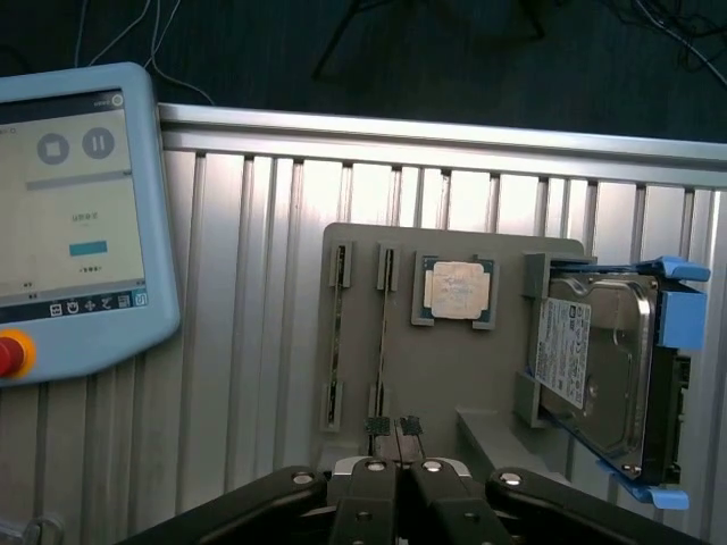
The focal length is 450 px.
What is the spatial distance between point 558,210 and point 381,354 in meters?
0.185

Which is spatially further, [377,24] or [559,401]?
[377,24]

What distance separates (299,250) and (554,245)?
0.205m

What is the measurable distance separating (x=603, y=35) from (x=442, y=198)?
1140 mm

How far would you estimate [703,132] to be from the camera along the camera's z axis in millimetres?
1172

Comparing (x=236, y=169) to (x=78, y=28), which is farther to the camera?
(x=78, y=28)

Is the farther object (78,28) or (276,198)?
(78,28)

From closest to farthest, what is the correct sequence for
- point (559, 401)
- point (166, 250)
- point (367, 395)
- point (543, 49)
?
point (559, 401)
point (166, 250)
point (367, 395)
point (543, 49)

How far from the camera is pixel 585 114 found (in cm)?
116.2

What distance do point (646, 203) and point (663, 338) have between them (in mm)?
203

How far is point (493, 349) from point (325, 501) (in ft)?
0.915

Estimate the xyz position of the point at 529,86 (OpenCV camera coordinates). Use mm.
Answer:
(438, -501, 1161)

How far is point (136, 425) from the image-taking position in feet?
1.203

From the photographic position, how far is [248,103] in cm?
117.7

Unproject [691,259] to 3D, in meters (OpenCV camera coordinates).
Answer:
(0.270, -0.015, 0.363)

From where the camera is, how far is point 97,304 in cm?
33.1

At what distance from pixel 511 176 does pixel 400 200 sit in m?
0.093

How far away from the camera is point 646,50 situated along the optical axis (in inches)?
46.00

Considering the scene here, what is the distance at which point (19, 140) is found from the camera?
1.096 feet

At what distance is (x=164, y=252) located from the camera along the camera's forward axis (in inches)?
13.02

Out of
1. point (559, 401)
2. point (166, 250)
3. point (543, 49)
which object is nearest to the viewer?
point (559, 401)

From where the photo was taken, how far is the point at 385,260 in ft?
1.093

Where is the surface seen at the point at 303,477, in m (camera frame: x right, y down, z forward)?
(-0.013, 0.045, 0.101)
